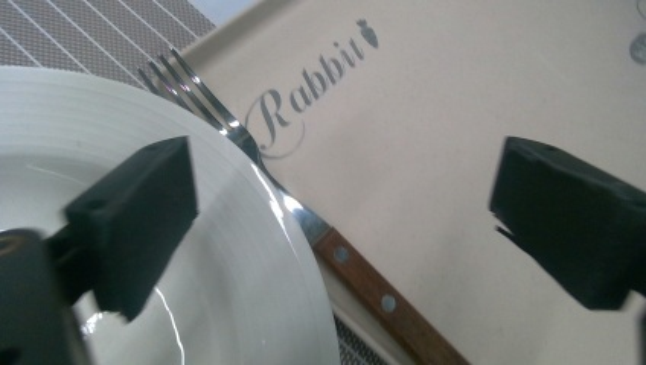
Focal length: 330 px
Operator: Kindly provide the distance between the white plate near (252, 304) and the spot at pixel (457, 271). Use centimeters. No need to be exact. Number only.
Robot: 9
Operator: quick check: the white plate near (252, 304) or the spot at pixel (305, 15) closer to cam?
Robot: white plate near (252, 304)
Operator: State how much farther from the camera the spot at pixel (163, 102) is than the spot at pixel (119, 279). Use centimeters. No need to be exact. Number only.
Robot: 6
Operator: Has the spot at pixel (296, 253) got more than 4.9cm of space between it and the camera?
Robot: yes
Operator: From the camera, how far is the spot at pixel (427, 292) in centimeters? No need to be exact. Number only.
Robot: 14
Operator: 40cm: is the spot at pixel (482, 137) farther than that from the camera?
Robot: no
